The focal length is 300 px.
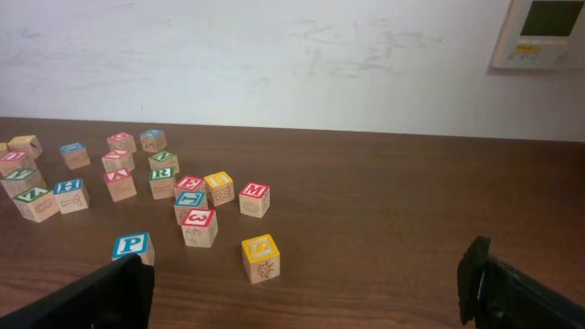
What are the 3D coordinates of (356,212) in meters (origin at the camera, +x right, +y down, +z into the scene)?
(0.087, 0.065, 0.392)

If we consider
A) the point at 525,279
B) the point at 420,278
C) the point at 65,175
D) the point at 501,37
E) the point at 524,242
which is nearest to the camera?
the point at 525,279

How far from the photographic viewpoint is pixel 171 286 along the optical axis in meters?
0.288

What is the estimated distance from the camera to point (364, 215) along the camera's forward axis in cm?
38.9

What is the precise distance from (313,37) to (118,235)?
446 mm

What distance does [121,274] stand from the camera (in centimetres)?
7.8

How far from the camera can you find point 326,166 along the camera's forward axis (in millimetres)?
498

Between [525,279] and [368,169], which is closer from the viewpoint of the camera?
[525,279]

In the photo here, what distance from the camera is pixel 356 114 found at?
2.005ft

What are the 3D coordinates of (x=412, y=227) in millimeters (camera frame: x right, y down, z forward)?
(153, 79, 369)

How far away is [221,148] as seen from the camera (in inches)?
21.57

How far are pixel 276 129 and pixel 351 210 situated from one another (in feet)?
0.963

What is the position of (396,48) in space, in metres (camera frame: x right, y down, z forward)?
(0.196, -0.211, 0.544)

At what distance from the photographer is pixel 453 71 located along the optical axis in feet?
1.830

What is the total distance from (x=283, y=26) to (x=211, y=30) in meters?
0.134

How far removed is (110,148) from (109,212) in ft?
0.661

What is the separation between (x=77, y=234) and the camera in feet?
1.135

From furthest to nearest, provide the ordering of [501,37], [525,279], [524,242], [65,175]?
[501,37]
[65,175]
[524,242]
[525,279]

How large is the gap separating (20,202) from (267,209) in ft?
0.970

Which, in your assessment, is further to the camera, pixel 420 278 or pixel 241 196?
pixel 241 196

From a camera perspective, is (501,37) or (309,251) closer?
(309,251)

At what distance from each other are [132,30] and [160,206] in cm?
36.8

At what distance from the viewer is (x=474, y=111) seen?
59.4 centimetres
